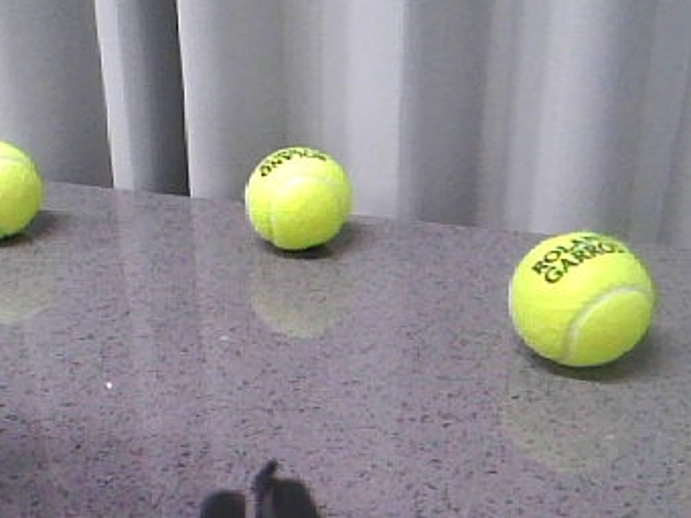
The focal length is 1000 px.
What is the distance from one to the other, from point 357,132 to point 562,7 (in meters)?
0.155

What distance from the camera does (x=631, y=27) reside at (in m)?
0.642

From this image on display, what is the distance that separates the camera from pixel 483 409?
1.579 feet

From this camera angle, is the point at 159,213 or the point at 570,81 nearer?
the point at 570,81

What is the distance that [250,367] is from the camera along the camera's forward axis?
516 millimetres

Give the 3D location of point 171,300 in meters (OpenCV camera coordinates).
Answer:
(-0.103, 0.025, 0.586)

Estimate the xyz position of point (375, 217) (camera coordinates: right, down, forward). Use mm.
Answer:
(21, -29, 699)

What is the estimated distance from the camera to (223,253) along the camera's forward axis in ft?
2.118

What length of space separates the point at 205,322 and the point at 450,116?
9.70 inches

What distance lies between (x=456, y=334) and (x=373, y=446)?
11.4 centimetres

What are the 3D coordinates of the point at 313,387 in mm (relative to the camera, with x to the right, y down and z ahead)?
(-16, 65, 499)

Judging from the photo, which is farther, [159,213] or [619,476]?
[159,213]

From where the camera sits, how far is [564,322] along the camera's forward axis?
0.490m

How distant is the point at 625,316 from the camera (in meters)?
0.493

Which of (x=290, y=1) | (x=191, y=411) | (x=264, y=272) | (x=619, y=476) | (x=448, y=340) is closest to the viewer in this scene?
(x=619, y=476)

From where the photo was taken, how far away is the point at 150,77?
2.424ft

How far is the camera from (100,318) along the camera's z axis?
0.564 meters

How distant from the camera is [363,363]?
1.706 feet

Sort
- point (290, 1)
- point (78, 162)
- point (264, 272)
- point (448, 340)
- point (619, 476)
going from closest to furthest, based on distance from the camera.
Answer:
1. point (619, 476)
2. point (448, 340)
3. point (264, 272)
4. point (290, 1)
5. point (78, 162)

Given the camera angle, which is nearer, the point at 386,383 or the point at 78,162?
the point at 386,383

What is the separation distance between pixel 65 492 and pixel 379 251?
288mm

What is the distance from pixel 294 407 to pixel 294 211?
17.0 centimetres

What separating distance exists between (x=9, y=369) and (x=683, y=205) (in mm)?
449
